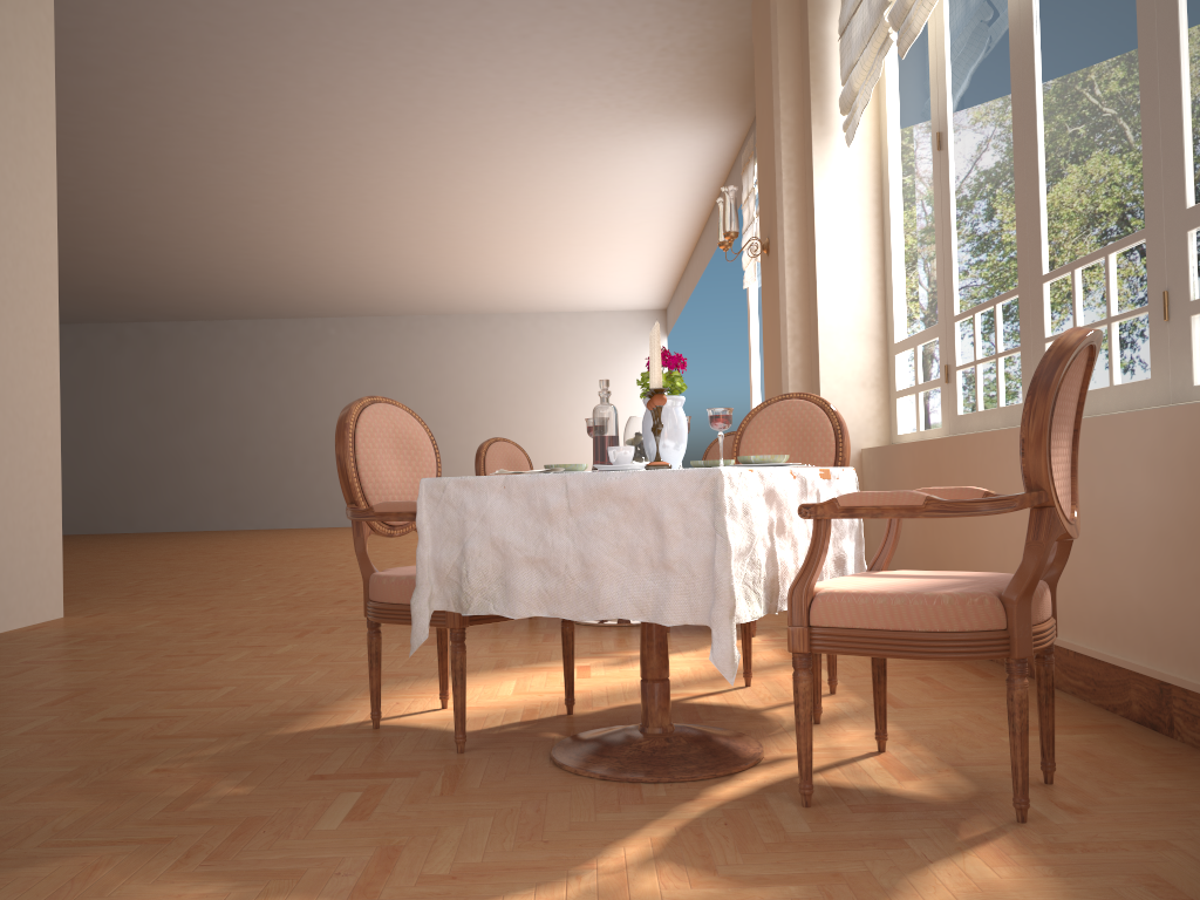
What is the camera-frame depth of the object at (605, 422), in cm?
250.0
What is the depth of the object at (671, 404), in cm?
247.6
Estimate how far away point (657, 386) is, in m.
2.260
